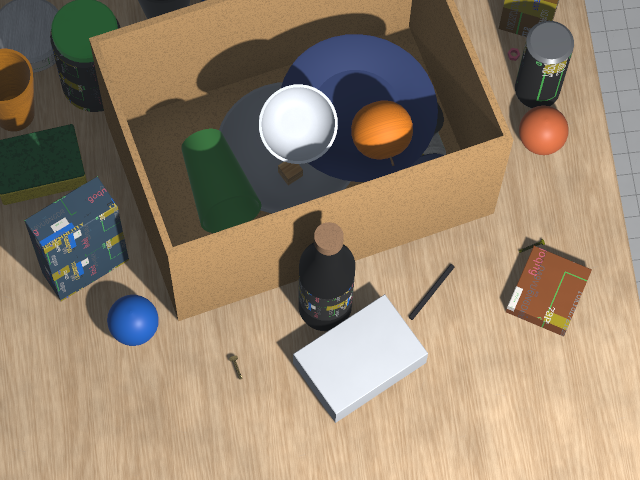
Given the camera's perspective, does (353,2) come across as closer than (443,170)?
No

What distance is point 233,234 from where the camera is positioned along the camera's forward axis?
2143 millimetres

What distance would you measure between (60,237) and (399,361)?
15.60 inches

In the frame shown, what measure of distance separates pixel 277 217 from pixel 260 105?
0.943 ft

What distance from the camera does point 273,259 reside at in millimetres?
2261

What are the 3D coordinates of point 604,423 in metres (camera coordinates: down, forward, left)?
(0.202, 2.308, -0.314)

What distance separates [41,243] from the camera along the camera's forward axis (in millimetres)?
2184

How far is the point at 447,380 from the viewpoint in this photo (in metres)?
2.322

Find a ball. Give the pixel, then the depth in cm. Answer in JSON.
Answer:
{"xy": [132, 320], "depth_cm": 228.3}

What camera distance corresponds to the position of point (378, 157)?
2247mm

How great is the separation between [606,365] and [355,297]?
0.290m

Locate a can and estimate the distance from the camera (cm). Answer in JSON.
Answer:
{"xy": [544, 64], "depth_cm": 231.5}

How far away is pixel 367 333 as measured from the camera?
229.9 cm

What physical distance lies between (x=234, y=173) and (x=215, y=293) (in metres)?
0.133

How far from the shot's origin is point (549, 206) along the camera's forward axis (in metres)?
2.394

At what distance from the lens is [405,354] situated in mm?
2292

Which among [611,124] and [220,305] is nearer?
[220,305]

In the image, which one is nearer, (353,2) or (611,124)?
(353,2)

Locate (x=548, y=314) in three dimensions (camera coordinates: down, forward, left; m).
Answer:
(0.083, 2.323, -0.254)
